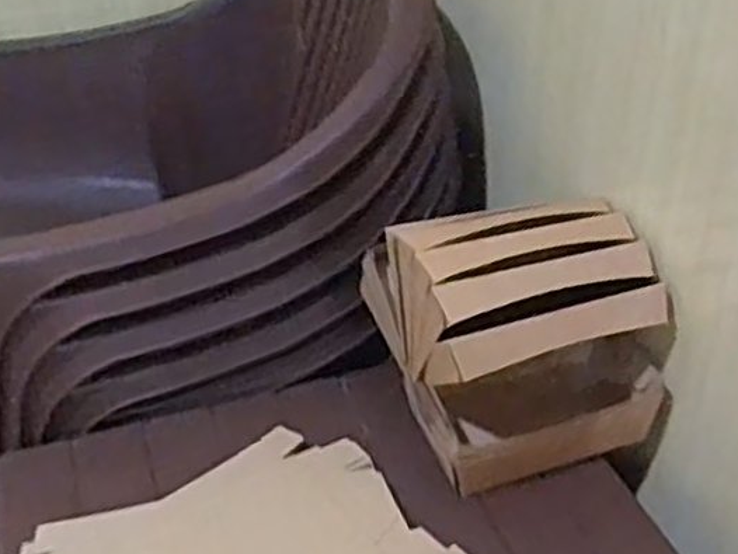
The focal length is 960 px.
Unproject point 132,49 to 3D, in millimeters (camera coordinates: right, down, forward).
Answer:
(-288, -279, 1202)

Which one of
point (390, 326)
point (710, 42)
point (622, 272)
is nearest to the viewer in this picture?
point (710, 42)

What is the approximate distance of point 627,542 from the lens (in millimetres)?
684

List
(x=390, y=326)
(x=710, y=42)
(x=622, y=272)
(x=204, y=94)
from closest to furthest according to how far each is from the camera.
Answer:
1. (x=710, y=42)
2. (x=622, y=272)
3. (x=390, y=326)
4. (x=204, y=94)

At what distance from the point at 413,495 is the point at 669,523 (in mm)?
216

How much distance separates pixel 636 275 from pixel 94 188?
2.464ft

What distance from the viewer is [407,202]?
0.885 m

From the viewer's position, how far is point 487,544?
0.690 metres

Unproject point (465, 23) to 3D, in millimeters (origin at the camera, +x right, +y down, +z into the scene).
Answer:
(102, -271, 1007)

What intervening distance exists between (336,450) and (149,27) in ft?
2.201

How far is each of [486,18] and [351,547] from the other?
1.802 feet

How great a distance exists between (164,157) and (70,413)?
48.3 cm

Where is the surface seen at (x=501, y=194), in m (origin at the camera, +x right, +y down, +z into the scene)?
(0.138, -0.086, 0.988)

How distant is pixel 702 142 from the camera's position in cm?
66.4

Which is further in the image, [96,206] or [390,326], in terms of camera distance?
[96,206]

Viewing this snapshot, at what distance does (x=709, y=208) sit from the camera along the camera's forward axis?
66.7 centimetres

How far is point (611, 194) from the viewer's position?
78.4 cm

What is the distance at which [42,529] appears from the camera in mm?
706

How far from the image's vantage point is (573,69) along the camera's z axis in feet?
2.692

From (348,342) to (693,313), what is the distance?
1.015ft

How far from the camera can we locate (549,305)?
0.708 meters

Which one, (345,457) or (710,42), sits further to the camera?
(345,457)

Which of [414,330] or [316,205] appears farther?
[316,205]
